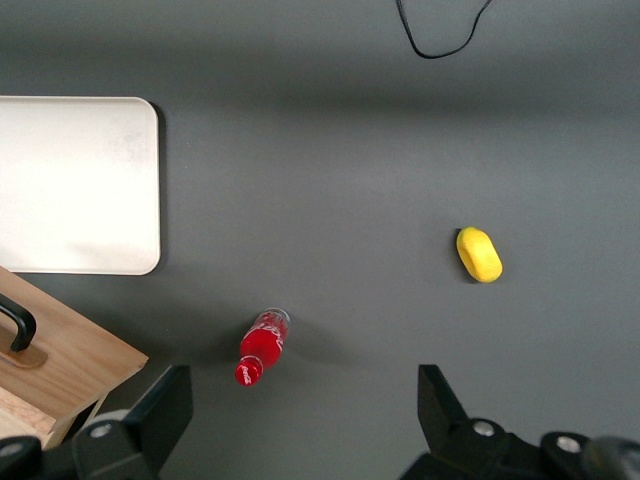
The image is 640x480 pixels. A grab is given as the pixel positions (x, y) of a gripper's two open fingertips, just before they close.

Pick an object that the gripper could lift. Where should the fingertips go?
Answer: [[234, 354], [271, 373]]

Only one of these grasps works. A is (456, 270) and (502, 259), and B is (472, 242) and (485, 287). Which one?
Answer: A

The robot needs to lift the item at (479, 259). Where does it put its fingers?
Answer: [[472, 282], [480, 224]]

